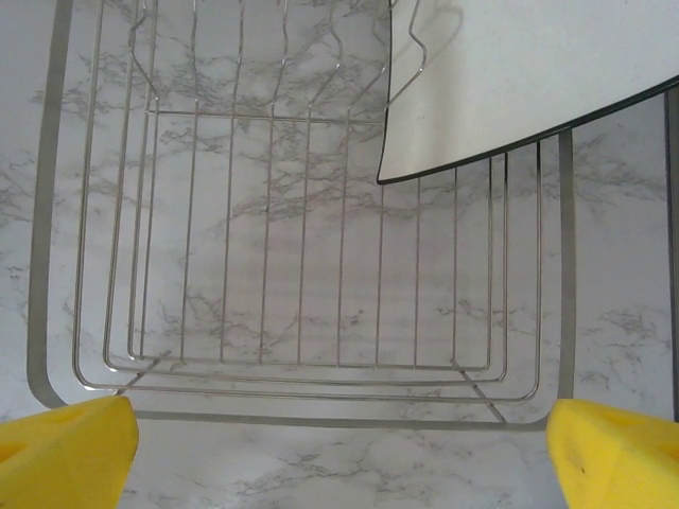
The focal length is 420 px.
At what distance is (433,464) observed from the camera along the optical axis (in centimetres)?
34.3

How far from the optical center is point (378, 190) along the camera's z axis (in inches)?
14.08

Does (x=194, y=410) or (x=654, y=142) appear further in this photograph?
(x=654, y=142)

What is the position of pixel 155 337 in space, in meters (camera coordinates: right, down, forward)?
(-0.152, 0.066, 0.344)

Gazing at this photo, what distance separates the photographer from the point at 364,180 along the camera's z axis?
14.09 inches

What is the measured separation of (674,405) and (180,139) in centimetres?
47.7

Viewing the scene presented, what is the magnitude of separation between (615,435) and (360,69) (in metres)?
0.353

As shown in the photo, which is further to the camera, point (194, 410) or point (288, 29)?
point (288, 29)

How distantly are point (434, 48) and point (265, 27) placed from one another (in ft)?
0.521

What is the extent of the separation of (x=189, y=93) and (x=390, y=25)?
0.597 feet

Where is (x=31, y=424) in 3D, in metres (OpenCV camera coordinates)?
(-0.057, 0.031, 0.076)

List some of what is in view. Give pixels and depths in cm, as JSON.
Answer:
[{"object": "dish rack", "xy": [308, 366], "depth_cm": 34.4}, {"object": "square plate", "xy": [509, 85], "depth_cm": 23.1}]

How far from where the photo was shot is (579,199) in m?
0.361

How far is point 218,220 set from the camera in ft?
1.156

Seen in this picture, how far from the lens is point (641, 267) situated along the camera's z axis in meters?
0.359

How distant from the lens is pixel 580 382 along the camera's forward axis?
0.350 meters

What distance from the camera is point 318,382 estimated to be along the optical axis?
1.127ft
